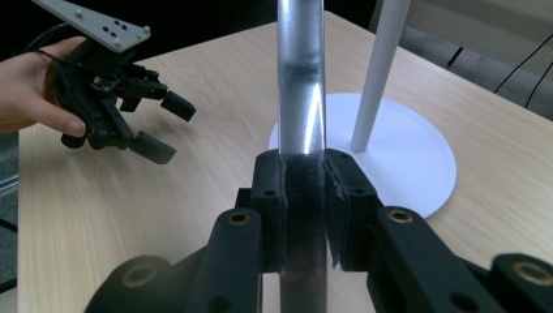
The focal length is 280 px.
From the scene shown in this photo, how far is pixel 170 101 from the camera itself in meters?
0.345

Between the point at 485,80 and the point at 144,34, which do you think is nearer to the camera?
the point at 144,34

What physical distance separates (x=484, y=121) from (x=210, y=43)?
462 millimetres

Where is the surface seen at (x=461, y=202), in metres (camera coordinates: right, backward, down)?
(0.189, -0.286, 0.046)

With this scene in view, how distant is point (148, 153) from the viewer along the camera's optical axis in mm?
279

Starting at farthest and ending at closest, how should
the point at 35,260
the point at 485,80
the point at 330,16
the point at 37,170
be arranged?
the point at 485,80
the point at 330,16
the point at 37,170
the point at 35,260

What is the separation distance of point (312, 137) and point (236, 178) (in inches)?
9.26

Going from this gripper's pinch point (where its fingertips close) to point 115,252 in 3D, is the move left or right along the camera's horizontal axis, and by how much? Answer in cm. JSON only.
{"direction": "left", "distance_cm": 15.6}

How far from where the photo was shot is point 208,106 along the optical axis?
0.404m

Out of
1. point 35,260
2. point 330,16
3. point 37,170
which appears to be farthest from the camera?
point 330,16

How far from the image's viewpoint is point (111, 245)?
0.864ft

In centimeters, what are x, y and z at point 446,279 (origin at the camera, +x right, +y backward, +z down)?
(3.0, -4.8, 2.1)

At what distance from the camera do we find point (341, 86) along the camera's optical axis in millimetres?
427

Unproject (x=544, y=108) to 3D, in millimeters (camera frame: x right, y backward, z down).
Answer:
(1296, -1355, -233)

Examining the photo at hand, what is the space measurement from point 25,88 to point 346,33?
0.498 metres

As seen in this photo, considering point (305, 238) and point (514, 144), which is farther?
point (514, 144)

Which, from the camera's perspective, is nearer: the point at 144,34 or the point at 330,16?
the point at 144,34

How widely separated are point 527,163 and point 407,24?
4.811 feet

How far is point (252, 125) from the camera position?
37.1 centimetres

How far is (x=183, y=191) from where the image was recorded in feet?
0.995

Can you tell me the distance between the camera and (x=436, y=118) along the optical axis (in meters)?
0.377

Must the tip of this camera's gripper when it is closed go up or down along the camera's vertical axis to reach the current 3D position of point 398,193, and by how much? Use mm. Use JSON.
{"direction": "down", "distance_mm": 28}

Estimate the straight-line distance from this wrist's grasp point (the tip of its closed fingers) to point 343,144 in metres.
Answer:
0.234

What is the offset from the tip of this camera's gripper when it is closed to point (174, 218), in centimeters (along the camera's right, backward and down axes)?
(-11.0, -16.9, 5.3)

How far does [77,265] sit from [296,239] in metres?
0.257

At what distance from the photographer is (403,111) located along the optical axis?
0.371m

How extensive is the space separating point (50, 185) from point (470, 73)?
1.951 meters
